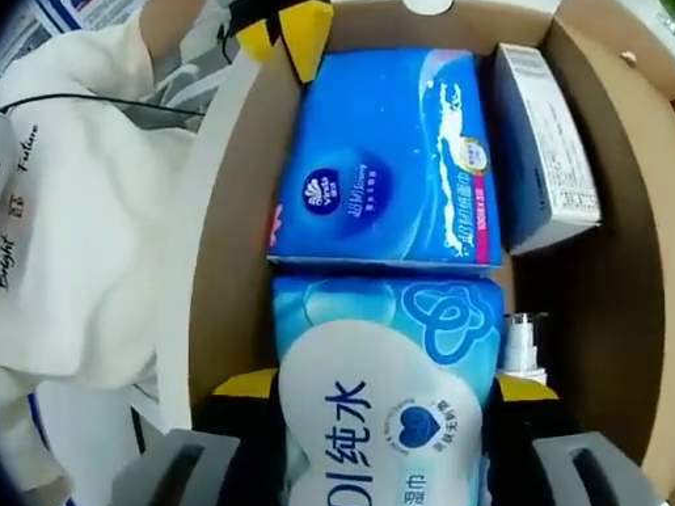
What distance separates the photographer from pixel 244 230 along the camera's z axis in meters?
0.105

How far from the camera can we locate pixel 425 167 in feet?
0.333

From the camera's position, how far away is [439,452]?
0.236ft

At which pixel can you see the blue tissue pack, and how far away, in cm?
(387, 156), 10.6 cm

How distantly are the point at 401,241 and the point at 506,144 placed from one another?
0.086 metres

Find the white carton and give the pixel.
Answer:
(540, 150)

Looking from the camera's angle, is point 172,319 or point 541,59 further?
point 172,319

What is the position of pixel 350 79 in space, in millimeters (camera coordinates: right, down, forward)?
(4, -92, 126)

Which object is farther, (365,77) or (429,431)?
(365,77)

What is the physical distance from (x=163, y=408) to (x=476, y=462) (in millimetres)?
236

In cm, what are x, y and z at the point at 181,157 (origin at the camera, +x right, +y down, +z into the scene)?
(-16.6, -9.7, 24.3)

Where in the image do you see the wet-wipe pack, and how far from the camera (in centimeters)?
(380, 438), 7.7 centimeters

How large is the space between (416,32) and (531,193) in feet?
0.370

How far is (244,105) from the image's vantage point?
0.320 feet

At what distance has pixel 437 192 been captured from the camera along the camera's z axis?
0.098 meters

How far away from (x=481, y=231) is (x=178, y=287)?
0.213 meters

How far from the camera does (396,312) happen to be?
9.5 centimetres

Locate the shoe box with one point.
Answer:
(667, 235)

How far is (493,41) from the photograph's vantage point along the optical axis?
4.21 inches

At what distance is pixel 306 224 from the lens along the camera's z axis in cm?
10.9

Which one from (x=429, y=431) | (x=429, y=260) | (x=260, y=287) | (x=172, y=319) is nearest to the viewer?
(x=429, y=431)
